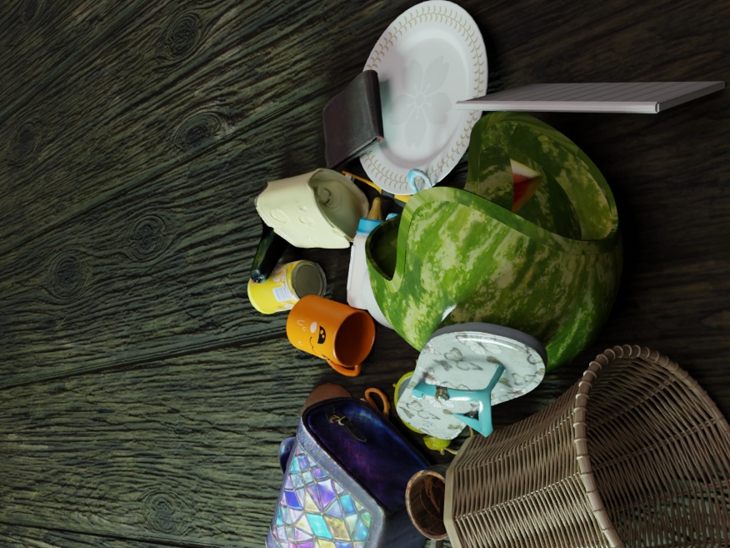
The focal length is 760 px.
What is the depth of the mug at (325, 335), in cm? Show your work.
Endpoints: (290, 310), (369, 353)
True size ≈ 12.3 cm
Size in the image = √((369 - 290)² + (353 - 310)²) = 90 px
Distance = focal length × true size / size in the image = 760 × 12.3 / 90 = 103.9 cm
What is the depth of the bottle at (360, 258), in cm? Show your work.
Endpoints: (377, 195), (355, 307)
True size ≈ 15.0 cm
Size in the image = √((377 - 355)² + (307 - 195)²) = 114 px
Distance = focal length × true size / size in the image = 760 × 15.0 / 114 = 100.0 cm
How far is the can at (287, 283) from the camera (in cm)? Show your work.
Endpoints: (249, 301), (323, 270)
True size ≈ 11.6 cm
Size in the image = √((323 - 249)² + (301 - 270)²) = 80 px
Distance = focal length × true size / size in the image = 760 × 11.6 / 80 = 110.2 cm
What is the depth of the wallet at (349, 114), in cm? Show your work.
Endpoints: (373, 70), (330, 168)
True size ≈ 14.3 cm
Size in the image = √((373 - 330)² + (168 - 70)²) = 107 px
Distance = focal length × true size / size in the image = 760 × 14.3 / 107 = 101.6 cm
